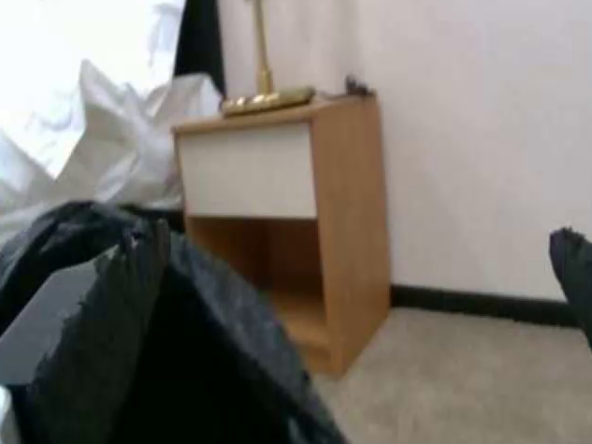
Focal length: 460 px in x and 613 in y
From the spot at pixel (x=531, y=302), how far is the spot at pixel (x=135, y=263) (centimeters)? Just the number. 110.3
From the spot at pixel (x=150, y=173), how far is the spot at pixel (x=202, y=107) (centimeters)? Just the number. 30.2
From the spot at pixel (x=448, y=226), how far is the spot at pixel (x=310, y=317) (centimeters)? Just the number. 38.3
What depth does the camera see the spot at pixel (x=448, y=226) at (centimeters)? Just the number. 112.0
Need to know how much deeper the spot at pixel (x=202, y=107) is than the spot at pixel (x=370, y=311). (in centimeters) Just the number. 22.4
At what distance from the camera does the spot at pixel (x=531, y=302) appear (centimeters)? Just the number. 102.9
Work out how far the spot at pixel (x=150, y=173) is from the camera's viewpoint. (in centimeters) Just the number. 108.6
